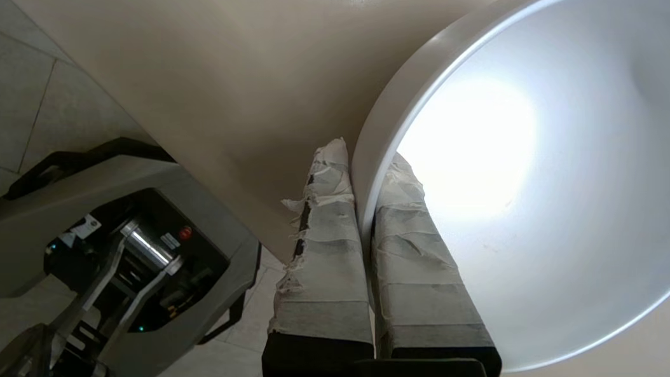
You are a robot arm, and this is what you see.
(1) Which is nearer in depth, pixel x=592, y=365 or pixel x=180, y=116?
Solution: pixel x=180, y=116
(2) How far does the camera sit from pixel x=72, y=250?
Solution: approx. 94.4 cm
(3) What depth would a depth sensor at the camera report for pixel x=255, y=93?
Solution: approx. 16.1 cm
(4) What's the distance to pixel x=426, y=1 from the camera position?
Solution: approx. 15.8 cm
